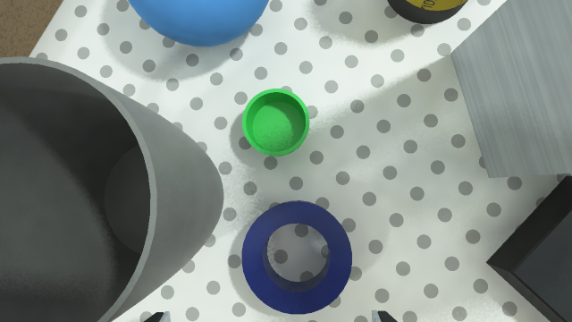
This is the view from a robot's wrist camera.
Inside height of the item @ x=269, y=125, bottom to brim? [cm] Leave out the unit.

1.5

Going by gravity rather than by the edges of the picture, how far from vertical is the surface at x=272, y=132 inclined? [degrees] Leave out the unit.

90

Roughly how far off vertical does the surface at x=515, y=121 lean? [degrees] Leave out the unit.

0

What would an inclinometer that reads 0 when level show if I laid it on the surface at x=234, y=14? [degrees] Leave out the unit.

77

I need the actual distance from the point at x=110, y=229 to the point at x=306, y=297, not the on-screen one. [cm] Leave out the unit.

10.7

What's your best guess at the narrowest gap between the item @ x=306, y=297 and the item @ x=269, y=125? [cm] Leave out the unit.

2.3

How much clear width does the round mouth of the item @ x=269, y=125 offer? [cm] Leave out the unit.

3.0

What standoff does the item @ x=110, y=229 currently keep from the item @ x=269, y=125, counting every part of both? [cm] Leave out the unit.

2.0

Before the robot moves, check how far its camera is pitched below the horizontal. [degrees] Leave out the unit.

84

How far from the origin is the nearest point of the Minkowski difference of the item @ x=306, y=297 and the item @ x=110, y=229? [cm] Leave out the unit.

1.5

